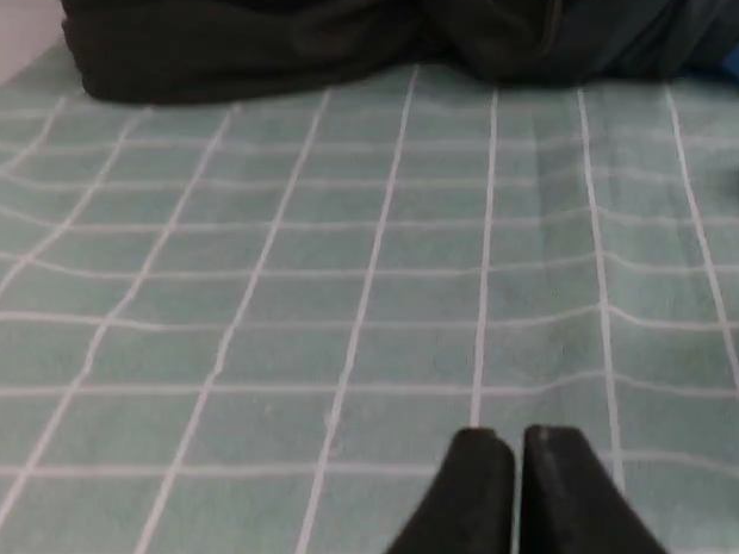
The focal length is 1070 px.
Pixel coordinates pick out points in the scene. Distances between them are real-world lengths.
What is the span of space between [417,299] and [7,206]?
207 mm

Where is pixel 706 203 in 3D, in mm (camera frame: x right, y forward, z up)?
(150, 467, 33)

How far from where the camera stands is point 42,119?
1.977ft

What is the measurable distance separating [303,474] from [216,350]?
0.08 m

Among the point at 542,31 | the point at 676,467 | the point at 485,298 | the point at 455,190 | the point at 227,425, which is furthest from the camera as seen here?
the point at 542,31

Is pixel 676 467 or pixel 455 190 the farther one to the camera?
pixel 455 190

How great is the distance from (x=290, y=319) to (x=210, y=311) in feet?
0.11

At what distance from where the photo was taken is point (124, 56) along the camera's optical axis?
604 mm

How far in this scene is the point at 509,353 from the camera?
0.39m

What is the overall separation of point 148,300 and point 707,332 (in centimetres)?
21.8

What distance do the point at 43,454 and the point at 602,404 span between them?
183 mm

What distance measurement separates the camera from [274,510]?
335 millimetres

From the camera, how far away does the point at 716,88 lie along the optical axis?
22.40 inches

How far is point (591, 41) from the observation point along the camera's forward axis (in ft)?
1.86

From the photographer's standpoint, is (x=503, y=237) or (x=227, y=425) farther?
(x=503, y=237)

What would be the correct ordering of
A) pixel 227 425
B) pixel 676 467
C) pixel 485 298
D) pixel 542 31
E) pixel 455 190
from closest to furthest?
pixel 676 467 → pixel 227 425 → pixel 485 298 → pixel 455 190 → pixel 542 31

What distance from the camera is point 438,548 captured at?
8.9 cm

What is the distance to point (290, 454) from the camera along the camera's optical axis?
0.35 meters

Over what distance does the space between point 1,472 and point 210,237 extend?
149 millimetres

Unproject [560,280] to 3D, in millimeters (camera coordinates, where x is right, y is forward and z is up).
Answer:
(76, 423, -2)

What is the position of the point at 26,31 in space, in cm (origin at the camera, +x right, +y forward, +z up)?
(-23.3, 76.8, 16.9)

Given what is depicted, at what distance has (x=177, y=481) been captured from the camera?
35.0 centimetres

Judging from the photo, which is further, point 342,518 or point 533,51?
point 533,51
